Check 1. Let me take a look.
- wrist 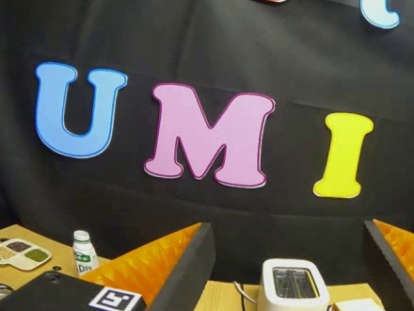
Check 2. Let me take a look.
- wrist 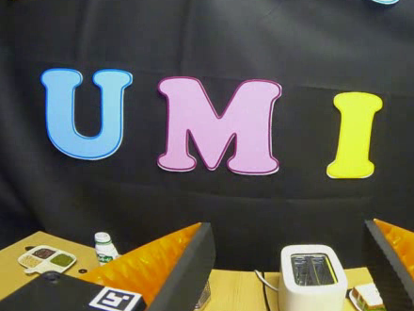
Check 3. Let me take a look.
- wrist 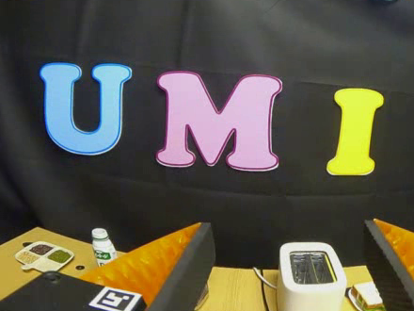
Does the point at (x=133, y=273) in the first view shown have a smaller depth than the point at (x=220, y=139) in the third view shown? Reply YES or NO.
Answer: YES
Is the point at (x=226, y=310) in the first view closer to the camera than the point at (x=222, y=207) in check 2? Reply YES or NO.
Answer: YES
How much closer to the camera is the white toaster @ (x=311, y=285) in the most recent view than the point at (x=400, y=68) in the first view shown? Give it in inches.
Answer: 14.7
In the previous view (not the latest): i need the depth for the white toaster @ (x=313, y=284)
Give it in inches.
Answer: 20.0
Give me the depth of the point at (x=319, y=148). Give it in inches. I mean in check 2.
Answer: 35.4
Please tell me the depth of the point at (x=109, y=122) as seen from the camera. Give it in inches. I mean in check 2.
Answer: 37.2
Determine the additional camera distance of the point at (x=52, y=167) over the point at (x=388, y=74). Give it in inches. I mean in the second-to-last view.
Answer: 5.3
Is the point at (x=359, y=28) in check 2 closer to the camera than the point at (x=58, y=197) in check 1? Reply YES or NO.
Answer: YES
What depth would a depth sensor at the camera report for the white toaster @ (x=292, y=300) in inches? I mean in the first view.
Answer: 19.4
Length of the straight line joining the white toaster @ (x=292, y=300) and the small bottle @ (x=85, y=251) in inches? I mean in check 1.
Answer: 18.4
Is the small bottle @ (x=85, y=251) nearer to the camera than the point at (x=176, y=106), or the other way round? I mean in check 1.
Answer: small bottle @ (x=85, y=251)
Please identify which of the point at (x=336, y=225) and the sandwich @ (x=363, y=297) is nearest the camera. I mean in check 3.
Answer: sandwich @ (x=363, y=297)
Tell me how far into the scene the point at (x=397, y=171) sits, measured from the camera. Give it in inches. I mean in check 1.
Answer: 35.4
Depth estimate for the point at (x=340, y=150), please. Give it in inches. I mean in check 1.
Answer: 35.7
